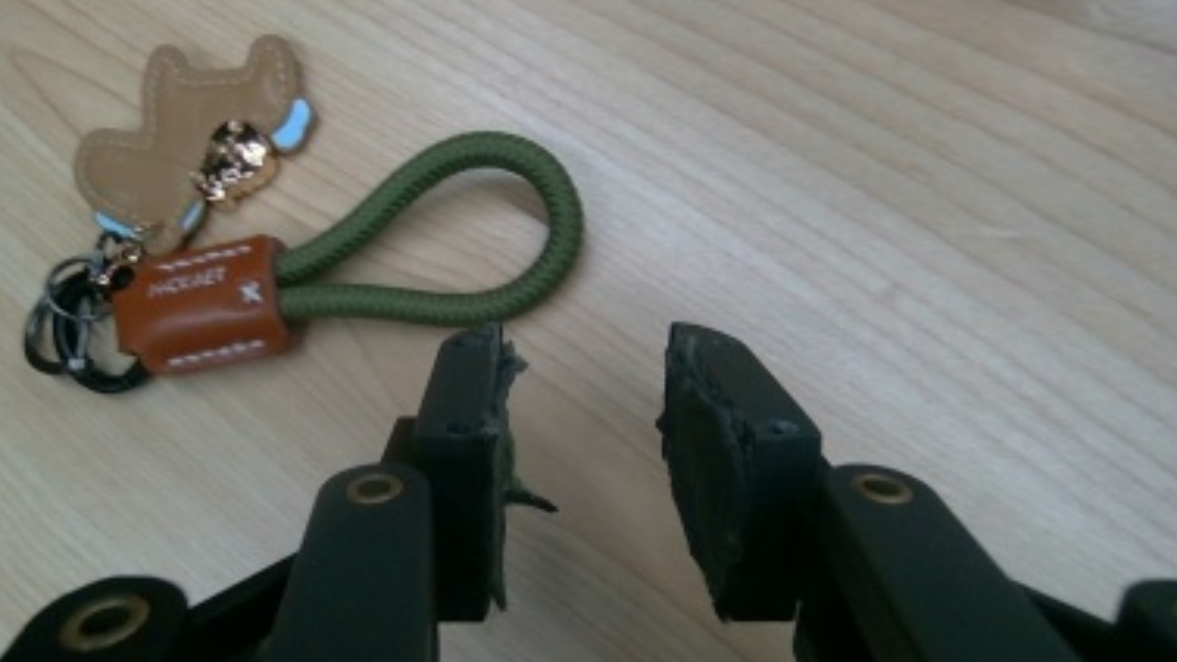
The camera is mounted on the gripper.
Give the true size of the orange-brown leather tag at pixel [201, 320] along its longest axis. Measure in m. approx. 0.04 meters
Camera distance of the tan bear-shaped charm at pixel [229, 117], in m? approx. 0.15 meters
